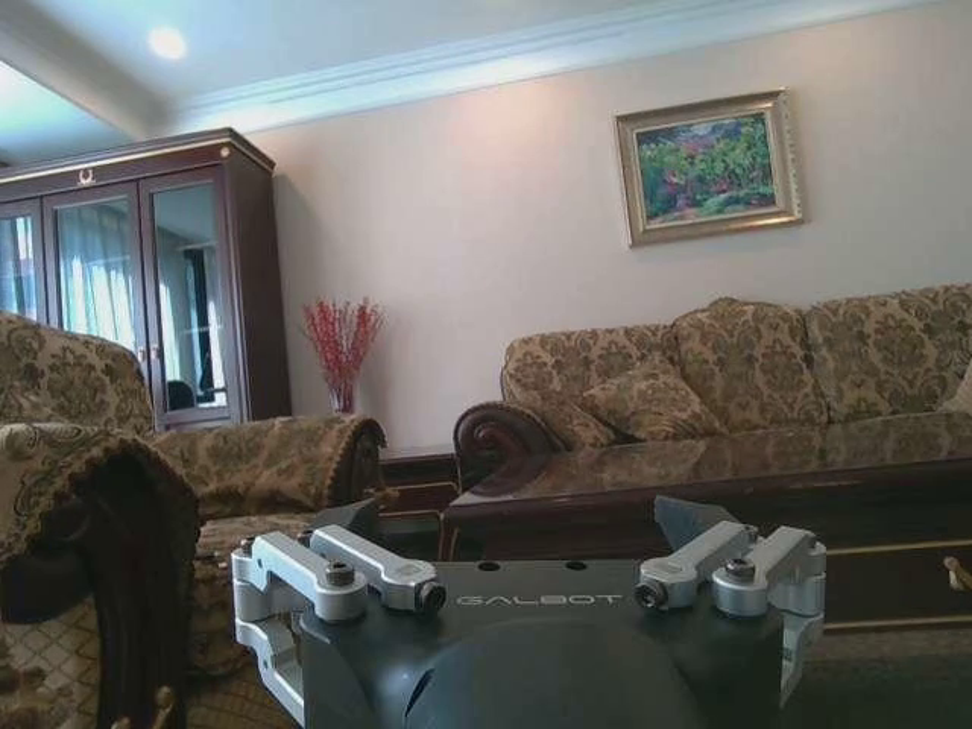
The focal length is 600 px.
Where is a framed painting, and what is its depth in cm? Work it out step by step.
Location: (710, 166)
Endpoints: (625, 179), (795, 155)
Span in pixels = sqrt((795 - 625)**2 + (179 - 155)**2) = 172 px
Actual span ~ 80.0 cm
Depth = focal length * actual span / span in pixels = 600 * 80.0 / 172 = 279.1 cm
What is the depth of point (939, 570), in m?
0.747
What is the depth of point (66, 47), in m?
2.769
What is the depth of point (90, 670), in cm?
71.9
